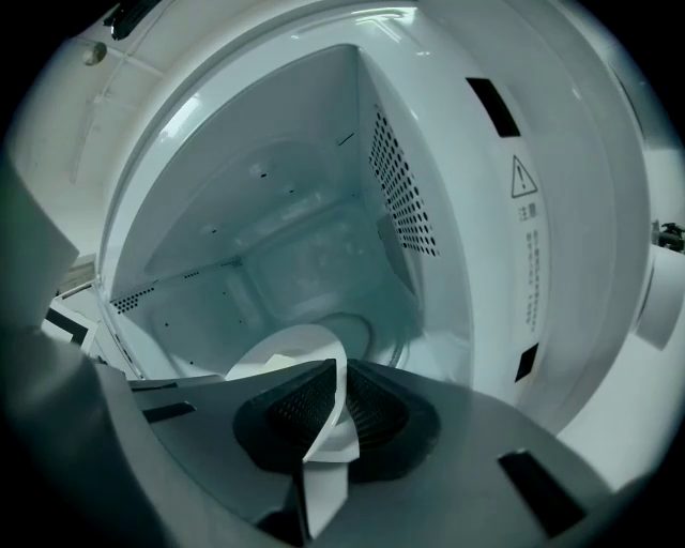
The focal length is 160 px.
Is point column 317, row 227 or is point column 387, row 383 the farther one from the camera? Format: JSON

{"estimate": "point column 317, row 227"}

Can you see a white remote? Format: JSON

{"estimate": false}

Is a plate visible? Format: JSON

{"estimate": true}

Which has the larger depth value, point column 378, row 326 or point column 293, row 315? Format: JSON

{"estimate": "point column 293, row 315"}

